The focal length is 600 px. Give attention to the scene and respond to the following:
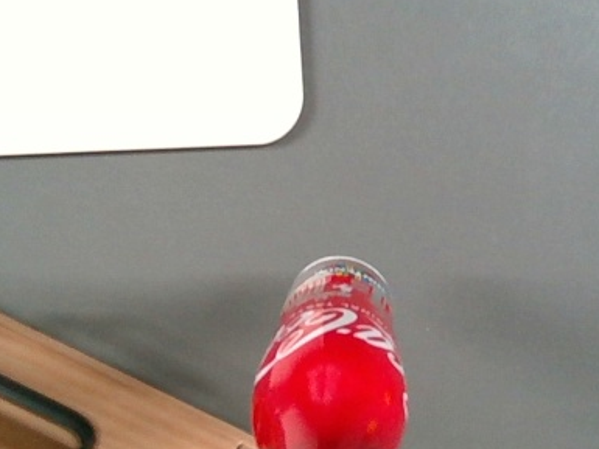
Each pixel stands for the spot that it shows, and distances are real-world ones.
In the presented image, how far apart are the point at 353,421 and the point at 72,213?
370mm

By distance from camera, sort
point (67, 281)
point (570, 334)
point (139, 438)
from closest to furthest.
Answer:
point (139, 438)
point (570, 334)
point (67, 281)

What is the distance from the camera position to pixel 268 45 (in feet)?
1.44

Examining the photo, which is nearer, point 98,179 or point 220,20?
point 220,20

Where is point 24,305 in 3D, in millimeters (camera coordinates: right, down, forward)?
(-220, 66, 494)

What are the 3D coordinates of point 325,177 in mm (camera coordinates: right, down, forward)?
(20, -34, 452)

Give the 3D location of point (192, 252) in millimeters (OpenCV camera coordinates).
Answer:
(-82, 23, 472)

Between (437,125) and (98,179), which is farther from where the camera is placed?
(98,179)

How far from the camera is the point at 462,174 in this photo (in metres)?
0.44

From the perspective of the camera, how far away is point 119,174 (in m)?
0.47

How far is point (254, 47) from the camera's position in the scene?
0.44m

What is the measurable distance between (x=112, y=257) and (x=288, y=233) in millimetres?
139

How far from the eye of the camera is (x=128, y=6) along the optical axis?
1.466 feet

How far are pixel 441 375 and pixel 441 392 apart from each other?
0.01 m

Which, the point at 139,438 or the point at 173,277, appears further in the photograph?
the point at 173,277

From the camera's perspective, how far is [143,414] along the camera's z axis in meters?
0.45

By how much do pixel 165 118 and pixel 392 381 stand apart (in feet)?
1.06

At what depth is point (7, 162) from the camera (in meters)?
0.48

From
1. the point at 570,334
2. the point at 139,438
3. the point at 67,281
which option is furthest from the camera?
the point at 67,281

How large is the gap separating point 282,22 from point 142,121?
0.12m

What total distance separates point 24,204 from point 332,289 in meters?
0.33

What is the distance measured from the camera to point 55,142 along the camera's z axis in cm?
46.7

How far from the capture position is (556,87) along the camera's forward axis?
424 millimetres
